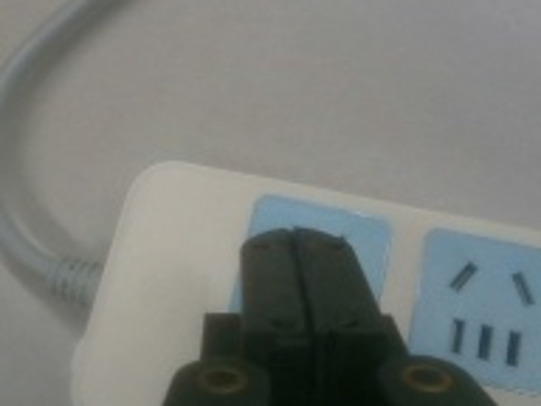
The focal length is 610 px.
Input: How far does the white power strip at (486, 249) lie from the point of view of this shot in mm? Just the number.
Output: 147
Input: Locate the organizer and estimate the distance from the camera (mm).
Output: No organizer in view.
